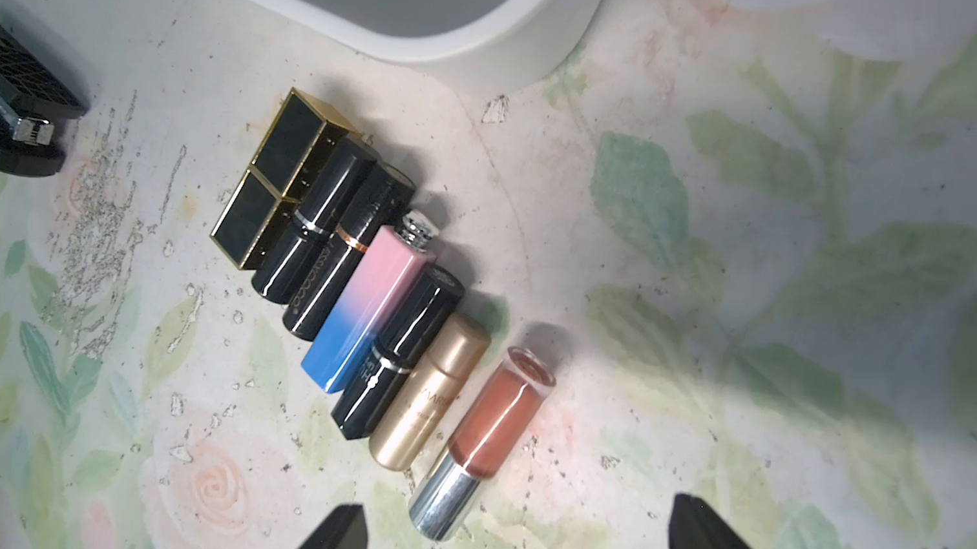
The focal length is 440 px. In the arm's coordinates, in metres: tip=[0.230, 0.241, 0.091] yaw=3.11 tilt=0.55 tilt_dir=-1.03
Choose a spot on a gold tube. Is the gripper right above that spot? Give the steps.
Gold tube: at (430, 400)
Going straight down, the gripper lands at: (573, 407)
Error right in the picture: about -0.053 m
Error up in the picture: about 0.002 m
Picture right, in the arm's axes = (cos(yaw), sin(yaw)) = (cos(3.11), sin(3.11)) = (-1.000, 0.032)
Picture up, in the arm's axes = (-sin(yaw), cos(yaw)) = (-0.032, -1.000)
Move = error right * picture right + error up * picture up = -0.053 * (-1.000, 0.032) + 0.002 * (-0.032, -1.000) = (0.053, -0.004) m
New position = tip + move = (0.230, 0.241) + (0.053, -0.004) = (0.283, 0.237) m
Length of the move = sqrt(0.053^2 + (-0.004)^2) = 0.053 m
Lined up (within 0.02 m)? 0.053 >= 0.02, so no
